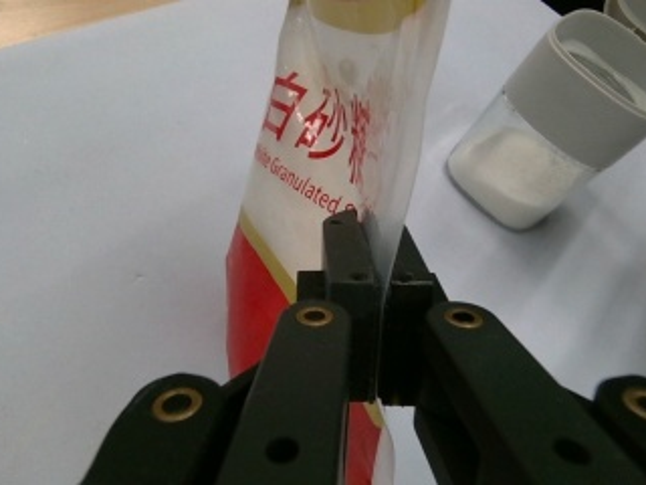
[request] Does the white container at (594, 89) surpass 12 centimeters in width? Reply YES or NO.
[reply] NO.
